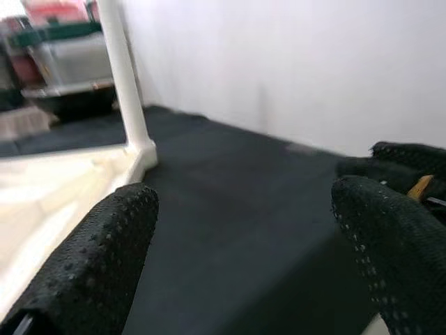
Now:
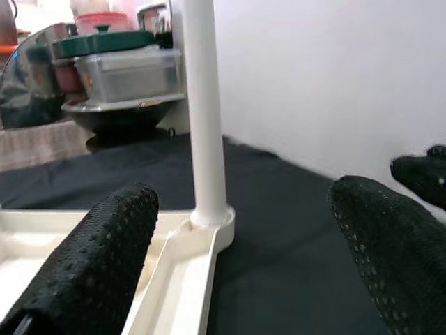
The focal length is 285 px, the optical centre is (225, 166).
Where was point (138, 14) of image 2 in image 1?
[86, 5]
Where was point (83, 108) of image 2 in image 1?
[42, 93]
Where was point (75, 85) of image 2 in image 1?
[34, 74]
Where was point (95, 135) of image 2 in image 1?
[55, 116]
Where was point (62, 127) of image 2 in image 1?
[25, 115]
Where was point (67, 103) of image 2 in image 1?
[26, 89]
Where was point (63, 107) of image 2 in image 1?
[22, 93]
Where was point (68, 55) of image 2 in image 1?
[22, 45]
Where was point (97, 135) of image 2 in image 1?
[58, 117]
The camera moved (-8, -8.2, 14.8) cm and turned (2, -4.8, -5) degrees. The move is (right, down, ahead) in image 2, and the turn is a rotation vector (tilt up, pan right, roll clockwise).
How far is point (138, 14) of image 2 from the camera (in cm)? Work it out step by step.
Match in image 1: (86, 5)
Lens distortion: small
Without the rotation = (86, 5) rotated by (-2, 4.8, 5) degrees = (130, 13)
Disparity in x = 130 - 138 = -8 px, too small to triangulate
Estimated depth ≈ 89.7 cm
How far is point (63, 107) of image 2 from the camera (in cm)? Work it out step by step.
Match in image 1: (22, 93)
Lens distortion: small
Without the rotation = (22, 93) rotated by (-2, 4.8, 5) degrees = (64, 92)
Disparity in y = 92 - 107 = -15 px
Pixels from centre = 92 - 166 = -74 px
Depth = (focal length · move down - pixels from centre · move ahead) / disparity = (285 · (-8.2) - (-74) · 14.8) / (-15) = (-2337 - (-1095.2)) / (-15) = -1241.8 / (-15) = 82.8 cm
